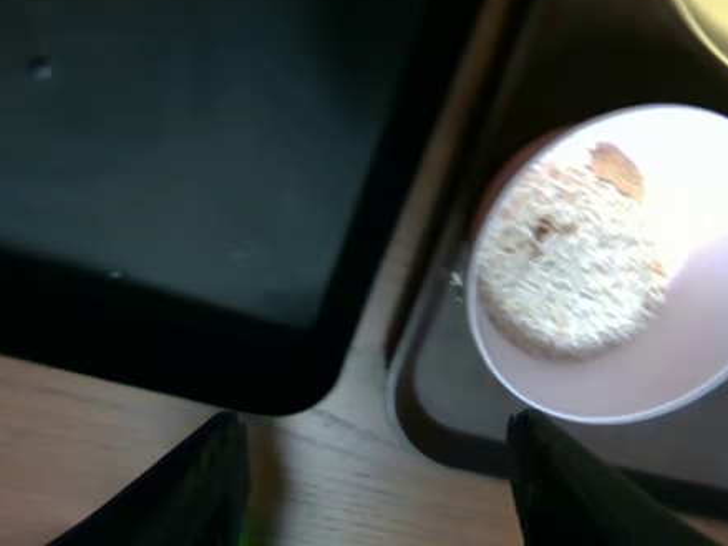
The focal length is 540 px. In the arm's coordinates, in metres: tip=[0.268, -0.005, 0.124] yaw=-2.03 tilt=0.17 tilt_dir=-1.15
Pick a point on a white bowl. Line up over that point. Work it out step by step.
White bowl: pixel (722, 199)
Spot straight below the gripper: (337, 225)
Gap right in the picture ≈ 0.150 m
Gap up in the picture ≈ 0.015 m
Picture right, in the arm's axes = (cos(yaw), sin(yaw)) = (cos(-2.03), sin(-2.03)) = (-0.443, -0.896)
Picture up, in the arm's axes = (-sin(yaw), cos(yaw)) = (0.896, -0.443)
Move = gap right · picture right + gap up · picture up = 0.150 · (-0.443, -0.896) + 0.015 · (0.896, -0.443) = (-0.053, -0.141) m
Target = tip + move = (0.268, -0.005) + (-0.053, -0.141) = (0.215, -0.146) m
Length of the move = √((-0.053)² + (-0.141)²) = 0.151 m
Lined up already (within 0.02 m)? 0.151 ≥ 0.02, so no
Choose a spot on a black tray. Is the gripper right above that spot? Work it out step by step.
Black tray: pixel (55, 72)
Spot straight below the gripper: (337, 225)
Gap right in the picture ≈ -0.101 m
Gap up in the picture ≈ 0.059 m
Picture right, in the arm's axes = (cos(yaw), sin(yaw)) = (cos(-2.03), sin(-2.03)) = (-0.443, -0.896)
Picture up, in the arm's axes = (-sin(yaw), cos(yaw)) = (0.896, -0.443)
Move = gap right · picture right + gap up · picture up = -0.101 · (-0.443, -0.896) + 0.059 · (0.896, -0.443) = (0.098, 0.064) m
Target = tip + move = (0.268, -0.005) + (0.098, 0.064) = (0.366, 0.059) m
Length of the move = √(0.098² + 0.064²) = 0.117 m
Lined up (within 0.02 m)? 0.117 ≥ 0.02, so no
